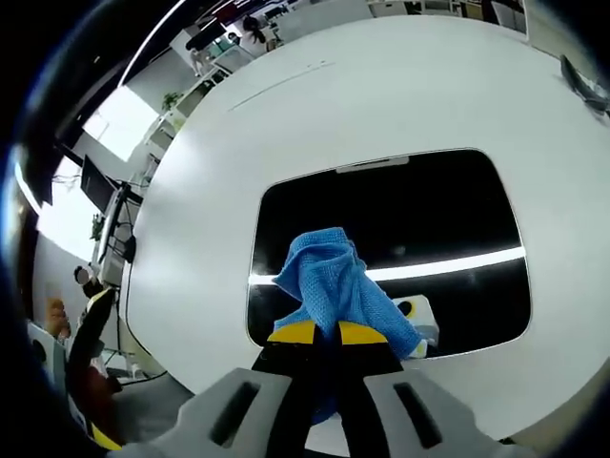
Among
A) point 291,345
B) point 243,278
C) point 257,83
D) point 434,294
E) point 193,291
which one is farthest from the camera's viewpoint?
point 257,83

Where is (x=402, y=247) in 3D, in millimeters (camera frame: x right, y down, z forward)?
(60, 11, 130)

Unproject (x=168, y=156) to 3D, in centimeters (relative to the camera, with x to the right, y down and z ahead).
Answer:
(-56.7, -28.9, 57.5)

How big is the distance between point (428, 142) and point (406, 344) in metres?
0.17

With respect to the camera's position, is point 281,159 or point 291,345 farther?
point 281,159

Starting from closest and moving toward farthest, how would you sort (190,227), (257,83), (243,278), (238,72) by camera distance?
(243,278) < (190,227) < (257,83) < (238,72)

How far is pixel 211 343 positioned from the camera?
0.17 metres

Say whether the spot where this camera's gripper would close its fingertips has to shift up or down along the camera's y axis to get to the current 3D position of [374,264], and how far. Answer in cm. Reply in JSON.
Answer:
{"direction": "up", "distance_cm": 3.3}

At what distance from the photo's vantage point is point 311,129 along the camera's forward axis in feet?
0.74

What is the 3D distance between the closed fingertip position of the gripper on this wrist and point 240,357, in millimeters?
105

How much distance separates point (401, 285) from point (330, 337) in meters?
0.06

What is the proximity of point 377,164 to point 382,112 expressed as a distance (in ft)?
0.28

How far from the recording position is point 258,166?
0.24m

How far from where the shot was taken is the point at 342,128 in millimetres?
205

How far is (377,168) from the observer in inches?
6.42

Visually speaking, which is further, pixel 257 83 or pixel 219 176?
pixel 257 83

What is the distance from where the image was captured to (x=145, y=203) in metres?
0.52

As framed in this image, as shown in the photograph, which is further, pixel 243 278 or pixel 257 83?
pixel 257 83

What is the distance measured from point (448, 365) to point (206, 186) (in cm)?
37.1

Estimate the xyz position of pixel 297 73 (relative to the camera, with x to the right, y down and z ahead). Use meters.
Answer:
(-0.040, -0.347, 0.338)

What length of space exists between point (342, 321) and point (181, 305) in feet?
0.77

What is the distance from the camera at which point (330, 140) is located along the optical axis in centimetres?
20.3

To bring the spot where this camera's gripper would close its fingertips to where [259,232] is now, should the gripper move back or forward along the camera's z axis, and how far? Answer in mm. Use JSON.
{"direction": "forward", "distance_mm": 63}

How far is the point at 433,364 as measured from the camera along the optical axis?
0.306ft

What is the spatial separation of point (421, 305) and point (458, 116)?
0.20 metres

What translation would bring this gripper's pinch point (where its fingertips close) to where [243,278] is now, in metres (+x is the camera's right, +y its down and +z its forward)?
(-0.082, -0.011, 0.055)

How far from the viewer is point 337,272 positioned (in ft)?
0.34
